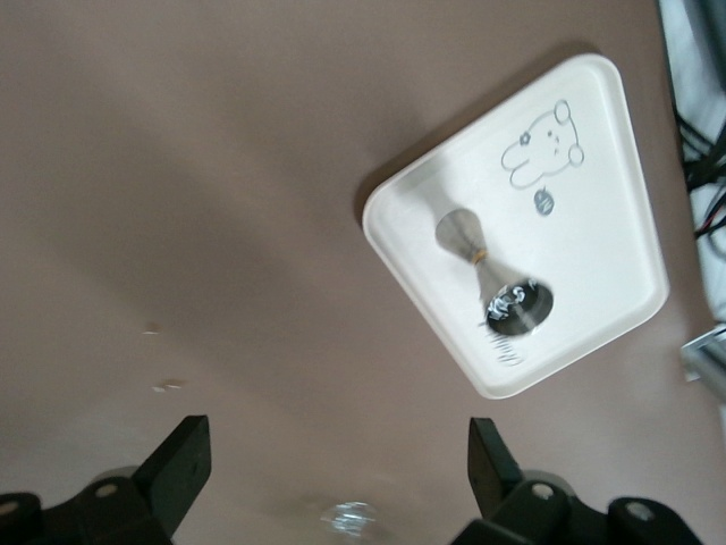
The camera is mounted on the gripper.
tcp to the metal jigger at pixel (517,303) along the approach axis, how far
(Unit: mm) Reply in plain English.
Answer:
Estimated 120mm.
Looking at this wrist-camera photo, should the end effector go up or down to be pointed right at the metal jigger? Reply in plain English.
Answer:
It's up.
Which way should I jog the tool to line it up with the metal jigger, left or right? Reply in plain English.
Answer:
Easy: right.
